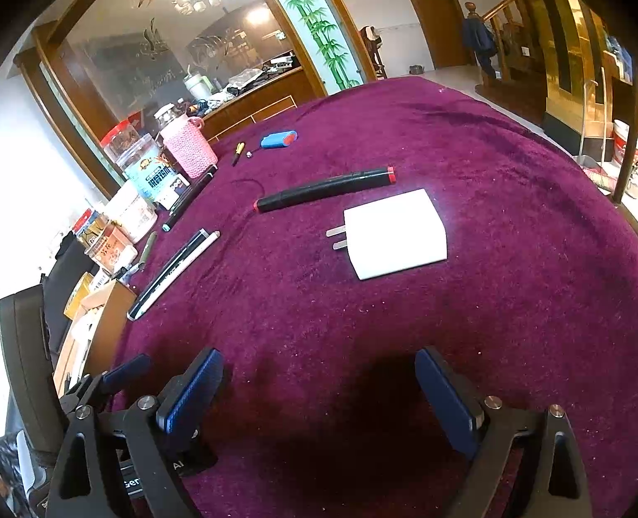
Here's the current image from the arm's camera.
- please estimate depth for the point at (374, 174)
- 21.4 centimeters
- whether the point at (234, 453) is farther from the viewer than the point at (132, 174)
Yes or no?
- no
- depth from camera for the point at (523, 272)
- 11.5 centimeters
